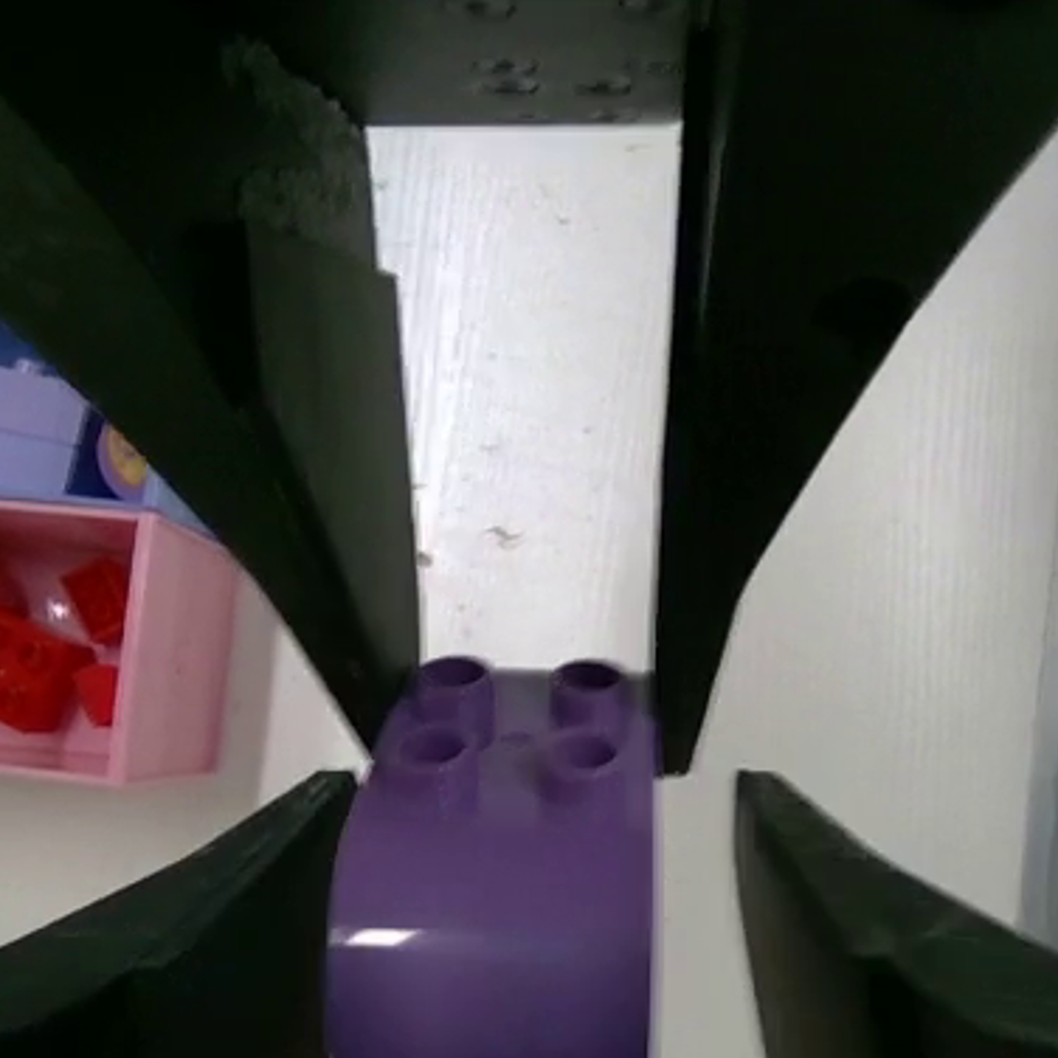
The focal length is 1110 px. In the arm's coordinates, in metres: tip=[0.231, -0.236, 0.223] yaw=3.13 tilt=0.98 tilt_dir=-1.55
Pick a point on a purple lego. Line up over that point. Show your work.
Purple lego: at (496, 853)
Going straight down, the gripper lands at: (539, 793)
Offset right in the picture ≈ -0.001 m
Offset up in the picture ≈ -0.005 m
Picture right, in the arm's axes = (cos(yaw), sin(yaw)) = (cos(3.13), sin(3.13)) = (-1.000, 0.012)
Picture up, in the arm's axes = (-sin(yaw), cos(yaw)) = (-0.012, -1.000)
Move = offset right × picture right + offset up × picture up = -0.001 × (-1.000, 0.012) + (-0.005) × (-0.012, -1.000) = (0.001, 0.005) m
Goal = tip + move = (0.231, -0.236) + (0.001, 0.005) = (0.232, -0.231) m
Distance to move = √(0.001² + 0.005²) = 0.005 m
Already lined up (within 0.02 m)? 0.005 < 0.02, so yes
